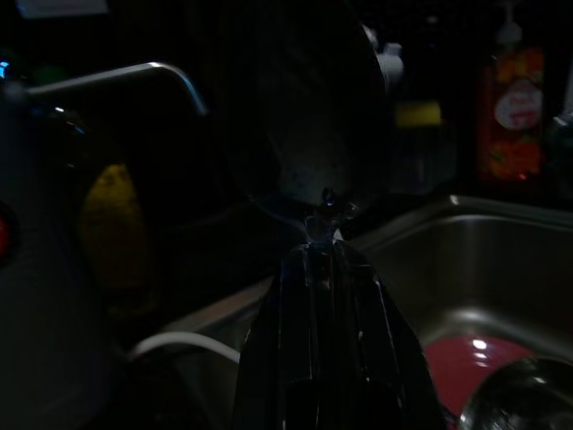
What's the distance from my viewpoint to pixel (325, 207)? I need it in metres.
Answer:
0.119m
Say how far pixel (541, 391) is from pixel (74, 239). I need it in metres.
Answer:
0.449m
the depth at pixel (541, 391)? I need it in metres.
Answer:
0.386m
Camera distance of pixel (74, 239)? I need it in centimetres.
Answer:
29.9cm
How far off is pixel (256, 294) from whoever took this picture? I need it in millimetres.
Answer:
475mm
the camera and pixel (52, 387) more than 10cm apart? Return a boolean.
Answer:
true
